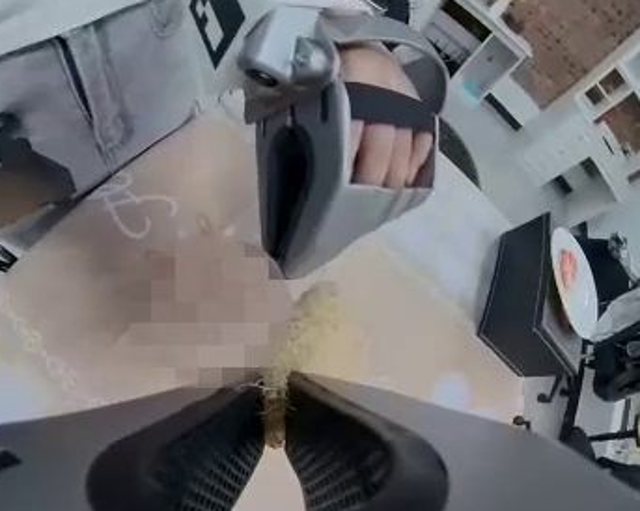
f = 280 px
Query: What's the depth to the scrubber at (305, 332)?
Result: 13.2 centimetres
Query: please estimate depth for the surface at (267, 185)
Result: 17.4 centimetres
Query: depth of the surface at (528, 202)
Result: 219.3 centimetres
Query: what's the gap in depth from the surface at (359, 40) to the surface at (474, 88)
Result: 219.4 centimetres
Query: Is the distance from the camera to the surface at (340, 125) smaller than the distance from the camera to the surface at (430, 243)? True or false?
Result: True
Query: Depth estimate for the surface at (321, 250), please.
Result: 15.2 centimetres
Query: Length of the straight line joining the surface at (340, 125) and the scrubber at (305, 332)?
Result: 9.6 centimetres
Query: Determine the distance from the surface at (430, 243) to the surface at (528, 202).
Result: 250.5 centimetres
